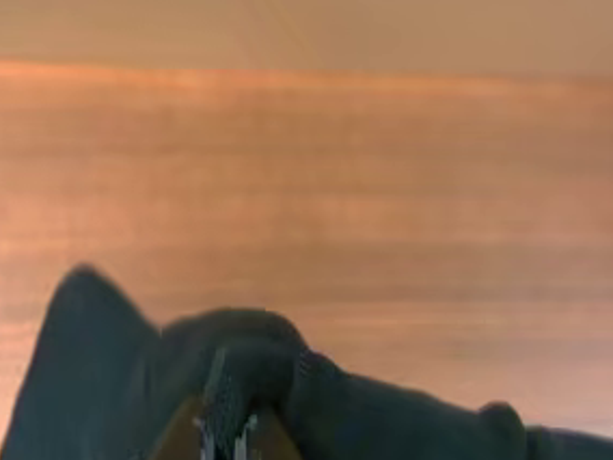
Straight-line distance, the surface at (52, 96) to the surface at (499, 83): 42.8 centimeters.
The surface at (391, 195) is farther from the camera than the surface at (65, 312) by 11.6 centimeters.
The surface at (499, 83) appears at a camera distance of 70.5 centimeters.
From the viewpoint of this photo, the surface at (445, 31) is 63.4 centimeters away.
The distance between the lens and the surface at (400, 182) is 62.4 centimeters.
